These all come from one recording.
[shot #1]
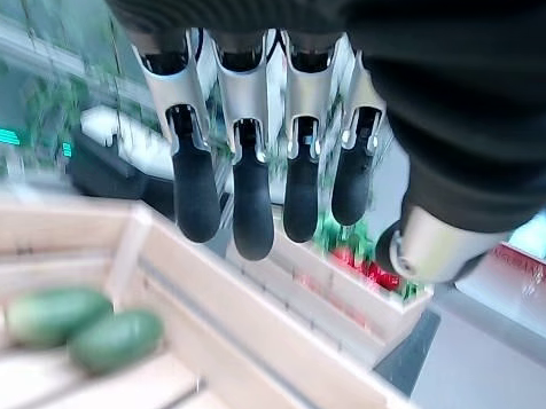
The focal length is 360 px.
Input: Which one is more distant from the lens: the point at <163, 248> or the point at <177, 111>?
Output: The more distant is the point at <163, 248>.
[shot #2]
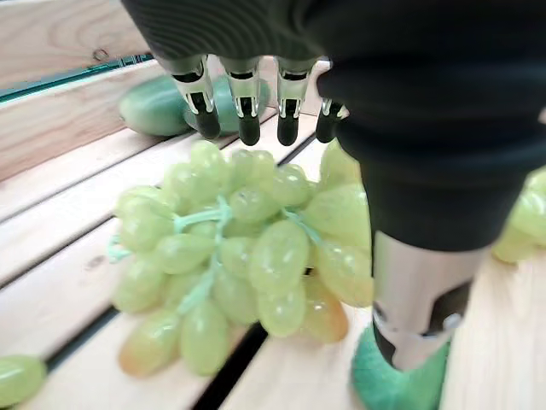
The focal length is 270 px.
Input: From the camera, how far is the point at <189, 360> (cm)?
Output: About 12.6 cm from the camera.
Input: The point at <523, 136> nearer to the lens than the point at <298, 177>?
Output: Yes.
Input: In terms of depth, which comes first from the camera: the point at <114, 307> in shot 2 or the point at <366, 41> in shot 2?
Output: The point at <366, 41> in shot 2 is closer to the camera.
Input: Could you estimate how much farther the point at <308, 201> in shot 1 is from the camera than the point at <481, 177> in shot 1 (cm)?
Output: Depth difference is 9.8 cm.
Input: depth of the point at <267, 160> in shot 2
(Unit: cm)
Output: 16.4 cm from the camera.
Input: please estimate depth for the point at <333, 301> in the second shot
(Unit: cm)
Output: It's 13.8 cm away.
